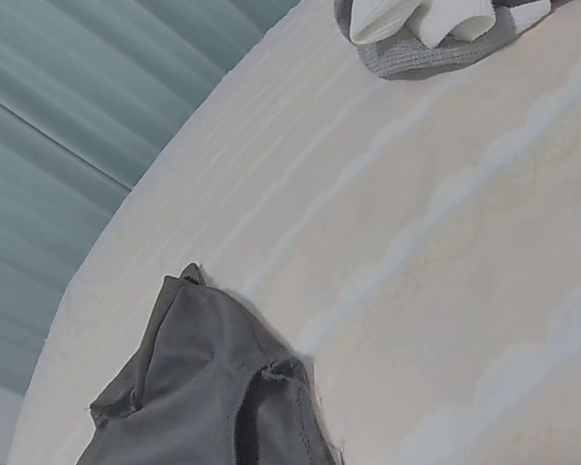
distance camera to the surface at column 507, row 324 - 10.1 cm.
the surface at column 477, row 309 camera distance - 11.1 cm.
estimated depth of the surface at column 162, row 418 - 22.5 cm.
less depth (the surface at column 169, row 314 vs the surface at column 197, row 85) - The surface at column 169, row 314.
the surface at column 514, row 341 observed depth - 9.6 cm.
